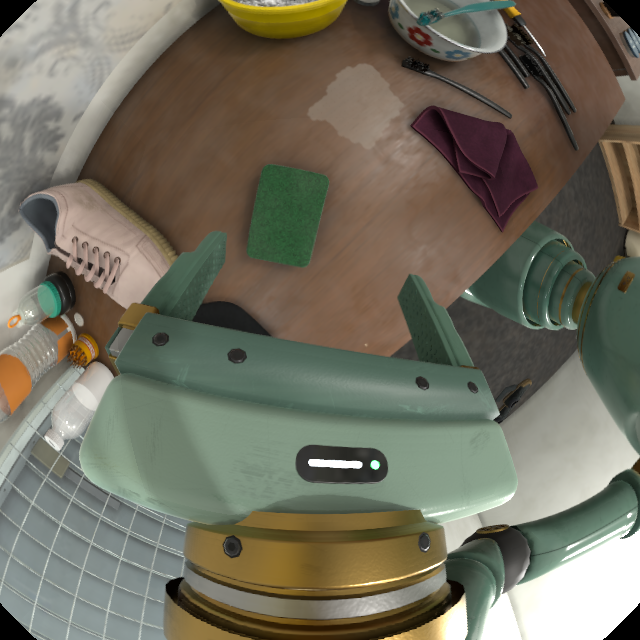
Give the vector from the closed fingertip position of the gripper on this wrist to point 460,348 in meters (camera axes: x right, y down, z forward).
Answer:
(0.066, 0.045, -0.044)

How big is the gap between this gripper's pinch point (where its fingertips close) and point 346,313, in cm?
16.9

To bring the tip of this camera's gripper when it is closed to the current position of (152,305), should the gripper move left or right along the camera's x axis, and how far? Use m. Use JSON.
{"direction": "left", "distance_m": 0.059}

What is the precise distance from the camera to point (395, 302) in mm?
310

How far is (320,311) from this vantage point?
12.21 inches

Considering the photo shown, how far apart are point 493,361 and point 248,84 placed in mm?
1735

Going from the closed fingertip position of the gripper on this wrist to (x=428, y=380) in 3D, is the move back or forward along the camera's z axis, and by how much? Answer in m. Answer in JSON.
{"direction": "back", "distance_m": 0.080}

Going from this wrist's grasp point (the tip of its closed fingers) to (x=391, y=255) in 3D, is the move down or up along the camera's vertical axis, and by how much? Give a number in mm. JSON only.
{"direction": "up", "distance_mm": 42}

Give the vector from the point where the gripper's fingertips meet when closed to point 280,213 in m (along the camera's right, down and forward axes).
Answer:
(-0.036, -0.068, 0.077)

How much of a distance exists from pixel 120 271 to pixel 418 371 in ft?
0.914

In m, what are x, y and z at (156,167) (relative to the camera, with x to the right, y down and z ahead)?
(-0.186, -0.174, 0.216)

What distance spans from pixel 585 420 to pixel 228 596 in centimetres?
234.8

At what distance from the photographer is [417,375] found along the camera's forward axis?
6.9 centimetres

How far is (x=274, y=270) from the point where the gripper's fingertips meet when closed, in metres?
0.146

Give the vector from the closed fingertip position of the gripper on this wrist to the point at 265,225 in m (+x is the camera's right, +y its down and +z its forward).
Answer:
(-0.051, -0.058, 0.081)

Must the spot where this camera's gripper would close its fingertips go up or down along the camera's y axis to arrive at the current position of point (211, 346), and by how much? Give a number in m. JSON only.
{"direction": "down", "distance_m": 0.039}

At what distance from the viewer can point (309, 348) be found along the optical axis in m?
0.067

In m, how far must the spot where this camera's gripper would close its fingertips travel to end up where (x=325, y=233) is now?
0.134

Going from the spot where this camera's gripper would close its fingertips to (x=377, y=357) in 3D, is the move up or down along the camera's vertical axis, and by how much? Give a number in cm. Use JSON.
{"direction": "down", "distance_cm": 4.3}

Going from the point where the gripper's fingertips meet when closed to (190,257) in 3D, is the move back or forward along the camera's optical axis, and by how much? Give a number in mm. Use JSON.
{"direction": "back", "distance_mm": 43}
